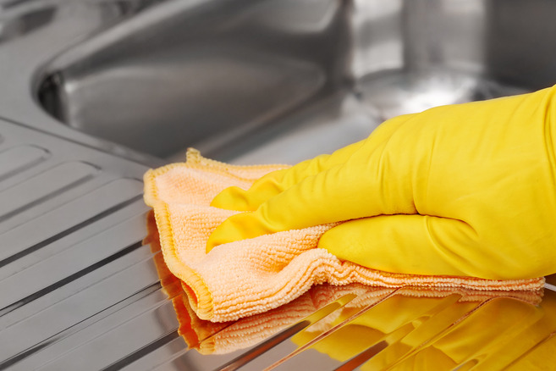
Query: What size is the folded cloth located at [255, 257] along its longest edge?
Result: close to 170 mm
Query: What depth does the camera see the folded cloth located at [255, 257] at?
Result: About 485 mm from the camera.
